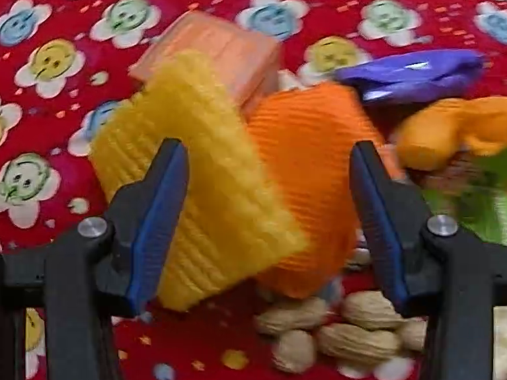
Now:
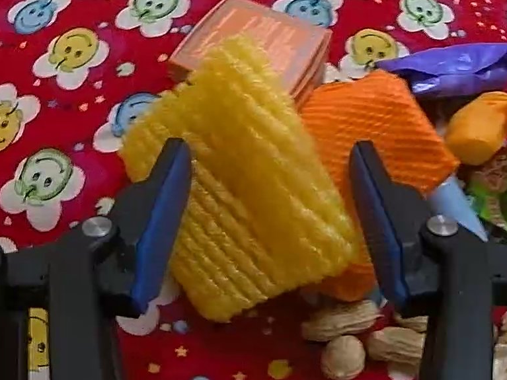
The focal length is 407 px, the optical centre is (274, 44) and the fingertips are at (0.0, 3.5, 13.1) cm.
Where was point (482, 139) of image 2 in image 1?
[430, 146]
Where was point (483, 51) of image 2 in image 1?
[442, 59]
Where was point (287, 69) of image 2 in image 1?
[235, 79]
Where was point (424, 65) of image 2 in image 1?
[378, 73]
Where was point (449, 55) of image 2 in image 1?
[407, 63]
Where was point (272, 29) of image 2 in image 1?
[224, 42]
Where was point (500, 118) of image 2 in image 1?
[450, 125]
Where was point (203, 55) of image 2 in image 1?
[157, 68]
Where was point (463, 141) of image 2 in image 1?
[408, 148]
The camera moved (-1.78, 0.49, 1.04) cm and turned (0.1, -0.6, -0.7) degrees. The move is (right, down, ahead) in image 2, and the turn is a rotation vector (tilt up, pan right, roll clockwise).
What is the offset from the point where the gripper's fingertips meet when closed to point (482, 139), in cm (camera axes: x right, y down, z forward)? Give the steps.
In image 1: (430, 146)
Lens distortion: too large to triangulate
Depth by eye ≈ 14.3 cm
Right of the camera ≈ 8.3 cm
Down from the camera ≈ 3.7 cm
Offset = (right, down, depth) - fingertips = (8.3, 3.7, 14.3) - (0.0, 3.5, 13.1) = (8.3, 0.2, 1.2) cm
Between the fingers? no
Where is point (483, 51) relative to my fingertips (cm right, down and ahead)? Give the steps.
In image 1: (442, 59)
Lens distortion: too large to triangulate
Depth by eye ≈ 19.0 cm
Right of the camera ≈ 10.8 cm
Down from the camera ≈ 0.4 cm
Offset = (right, down, depth) - fingertips = (10.8, 0.4, 19.0) - (0.0, 3.5, 13.1) = (10.8, -3.1, 5.9) cm
Between the fingers? no
